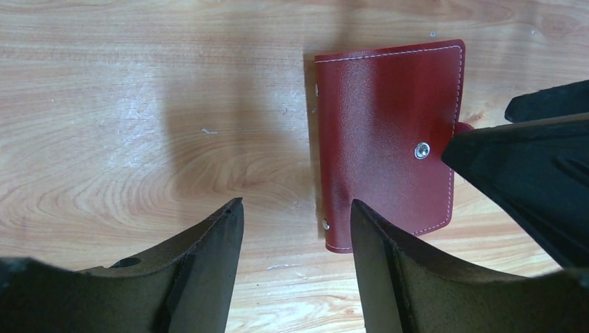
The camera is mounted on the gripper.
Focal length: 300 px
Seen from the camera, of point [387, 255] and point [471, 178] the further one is point [471, 178].
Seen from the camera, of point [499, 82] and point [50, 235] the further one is point [499, 82].
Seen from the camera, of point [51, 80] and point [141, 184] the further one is point [141, 184].
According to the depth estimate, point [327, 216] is 164 mm from the camera.
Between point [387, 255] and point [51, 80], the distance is 142 mm.
